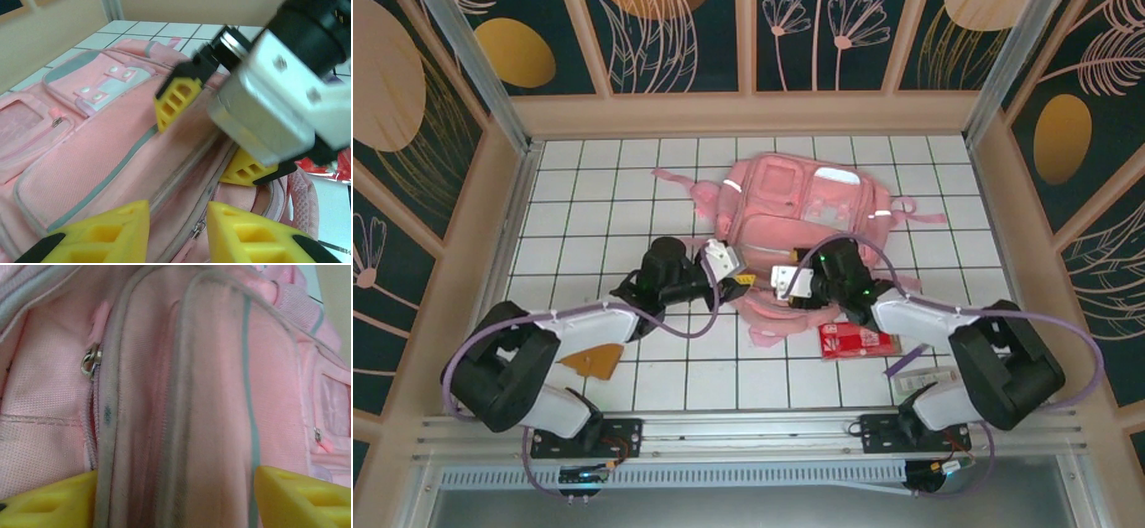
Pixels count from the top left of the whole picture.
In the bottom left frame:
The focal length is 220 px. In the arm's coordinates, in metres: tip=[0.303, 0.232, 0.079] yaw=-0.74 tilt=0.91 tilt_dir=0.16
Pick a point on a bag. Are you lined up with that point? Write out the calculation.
Bag: at (219, 374)
Where the gripper would land, going straight down: (180, 478)
Offset right in the picture ≈ 0.024 m
Offset up in the picture ≈ 0.050 m
Picture right, in the arm's axes = (cos(yaw), sin(yaw)) = (cos(-0.74), sin(-0.74)) = (0.738, -0.674)
Picture up, in the arm's axes = (-sin(yaw), cos(yaw)) = (0.674, 0.738)
Move = offset right × picture right + offset up × picture up = 0.024 × (0.738, -0.674) + 0.050 × (0.674, 0.738) = (0.051, 0.021) m
Target = tip + move = (0.303, 0.232) + (0.051, 0.021) = (0.354, 0.253) m
Distance to move = √(0.051² + 0.021²) = 0.055 m
Lined up (within 0.02 m)? 0.055 ≥ 0.02, so no
